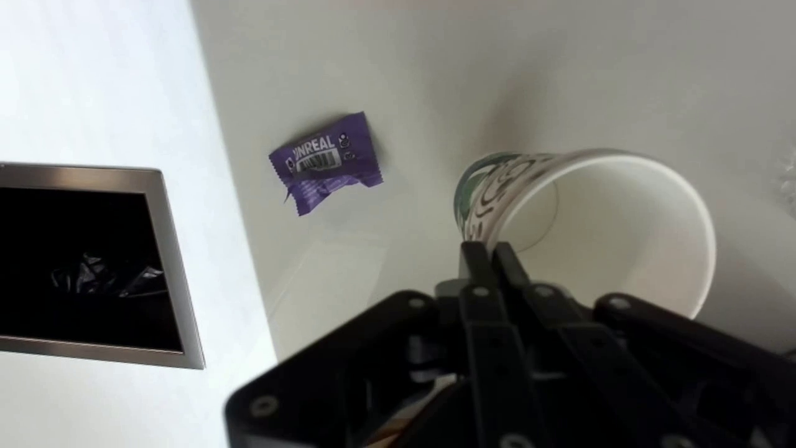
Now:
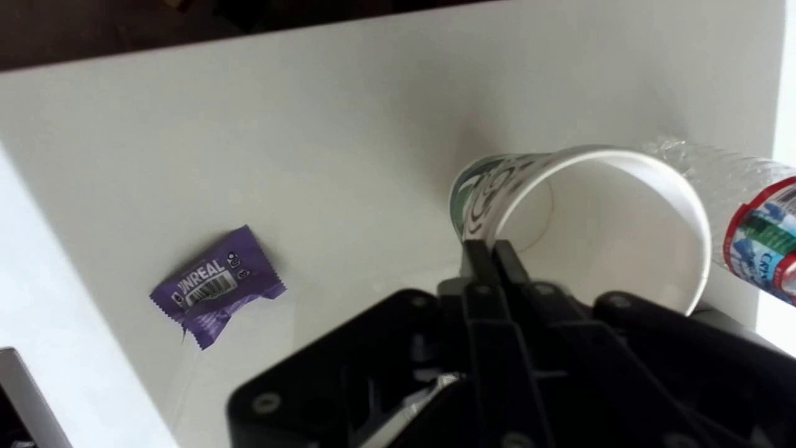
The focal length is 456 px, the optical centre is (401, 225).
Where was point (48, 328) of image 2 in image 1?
[188, 163]
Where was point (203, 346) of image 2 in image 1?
[300, 212]
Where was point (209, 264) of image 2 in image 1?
[322, 138]
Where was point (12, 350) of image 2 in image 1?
[159, 172]
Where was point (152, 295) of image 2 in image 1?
[270, 155]
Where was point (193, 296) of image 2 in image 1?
[302, 163]
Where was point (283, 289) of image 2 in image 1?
[380, 180]
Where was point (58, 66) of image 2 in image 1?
out of view
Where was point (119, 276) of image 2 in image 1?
[249, 132]
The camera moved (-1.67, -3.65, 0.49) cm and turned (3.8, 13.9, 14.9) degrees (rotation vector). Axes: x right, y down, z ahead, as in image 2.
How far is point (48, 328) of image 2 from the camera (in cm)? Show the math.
In image 1: (188, 163)
Lens distortion: small
With the camera's turn undone = (188, 163) rotated by (-3.8, -13.9, -14.9) degrees = (28, 268)
Disparity in y = 268 - 328 = -60 px
Pixels from centre = 268 - 225 = 43 px
Depth = (focal length * move down - pixels from centre * move ahead) / disparity = (456 * (-3.65) - 43 * 0.49) / (-60) = (-1664.4 - 21.07) / (-60) = -1685.47 / (-60) = 28.1 cm
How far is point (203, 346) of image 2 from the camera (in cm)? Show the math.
In image 1: (300, 212)
Lens distortion: small
With the camera's turn undone = (300, 212) rotated by (-3.8, -13.9, -14.9) degrees = (180, 286)
Disparity in y = 286 - 346 = -60 px
Pixels from centre = 286 - 225 = 61 px
Depth = (focal length * move down - pixels from centre * move ahead) / disparity = (456 * (-3.65) - 61 * 0.49) / (-60) = (-1664.4 - 29.89) / (-60) = -1694.29 / (-60) = 28.2 cm
